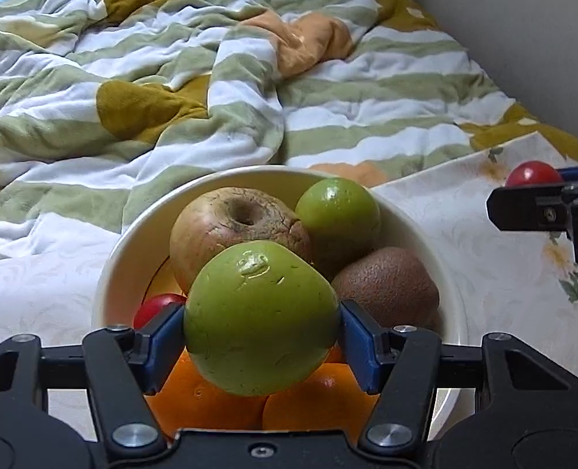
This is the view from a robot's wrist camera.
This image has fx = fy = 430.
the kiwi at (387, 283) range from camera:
0.216 m
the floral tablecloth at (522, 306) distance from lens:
0.269 m
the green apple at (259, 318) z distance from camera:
0.123 m
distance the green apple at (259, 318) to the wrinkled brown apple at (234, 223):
0.086 m
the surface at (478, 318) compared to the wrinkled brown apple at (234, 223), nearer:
The wrinkled brown apple at (234, 223)
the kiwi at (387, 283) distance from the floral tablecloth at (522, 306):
0.128 m
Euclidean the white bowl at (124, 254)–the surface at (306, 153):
0.411 m
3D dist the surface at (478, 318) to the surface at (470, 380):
0.184 m
